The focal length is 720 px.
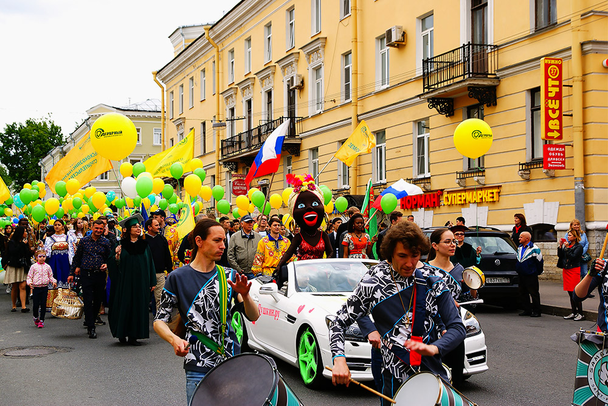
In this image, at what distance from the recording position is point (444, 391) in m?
3.46

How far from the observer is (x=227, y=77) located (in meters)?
40.5

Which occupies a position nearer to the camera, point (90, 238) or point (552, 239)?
point (90, 238)

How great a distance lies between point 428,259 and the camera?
617 cm

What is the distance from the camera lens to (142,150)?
229ft

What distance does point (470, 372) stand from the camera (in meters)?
7.26

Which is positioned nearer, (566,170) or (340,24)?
(566,170)

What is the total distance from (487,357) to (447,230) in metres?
3.71

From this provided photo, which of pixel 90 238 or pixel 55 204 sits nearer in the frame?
pixel 90 238

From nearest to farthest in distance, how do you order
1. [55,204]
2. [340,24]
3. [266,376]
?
[266,376] → [55,204] → [340,24]

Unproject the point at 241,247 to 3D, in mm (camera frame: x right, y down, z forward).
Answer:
(-1046, 738, 12047)

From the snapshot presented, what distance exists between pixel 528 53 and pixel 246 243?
10686 mm

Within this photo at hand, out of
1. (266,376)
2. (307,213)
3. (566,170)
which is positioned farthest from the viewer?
(566,170)

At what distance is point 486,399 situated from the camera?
6.93 m

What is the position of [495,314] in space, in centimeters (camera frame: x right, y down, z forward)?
(369, 214, 1392)

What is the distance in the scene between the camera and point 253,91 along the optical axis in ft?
121

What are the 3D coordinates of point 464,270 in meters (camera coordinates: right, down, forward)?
(1.48, 0.62, 6.69)

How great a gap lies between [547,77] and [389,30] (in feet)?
26.6

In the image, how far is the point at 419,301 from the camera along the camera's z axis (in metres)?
3.94

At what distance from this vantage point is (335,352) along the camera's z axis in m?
4.00

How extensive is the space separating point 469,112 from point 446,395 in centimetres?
1843

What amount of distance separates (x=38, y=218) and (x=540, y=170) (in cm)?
1399

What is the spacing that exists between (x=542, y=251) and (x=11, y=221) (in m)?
18.8
